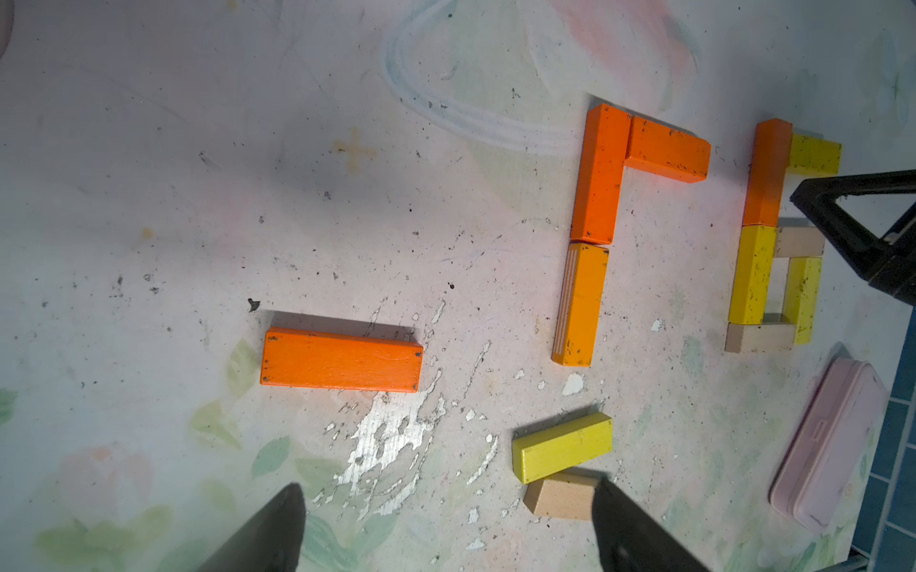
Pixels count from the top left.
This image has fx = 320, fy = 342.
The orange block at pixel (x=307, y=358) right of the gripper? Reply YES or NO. NO
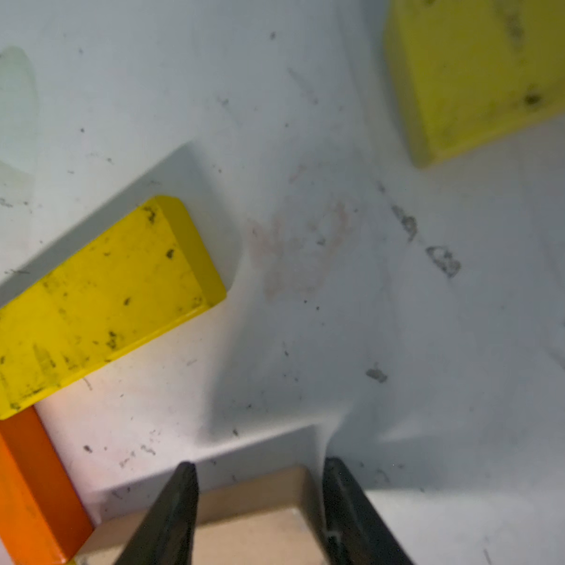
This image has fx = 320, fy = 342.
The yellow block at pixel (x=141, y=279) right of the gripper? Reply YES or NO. NO
